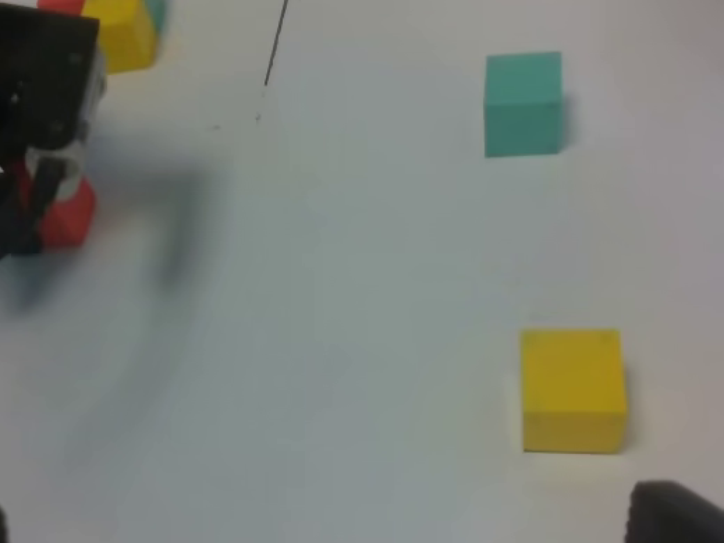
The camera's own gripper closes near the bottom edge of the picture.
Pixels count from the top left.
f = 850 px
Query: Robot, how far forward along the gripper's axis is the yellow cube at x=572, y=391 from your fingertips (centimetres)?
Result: Around 20 centimetres.
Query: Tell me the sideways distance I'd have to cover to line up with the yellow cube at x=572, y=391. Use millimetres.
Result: 118 millimetres to the right.
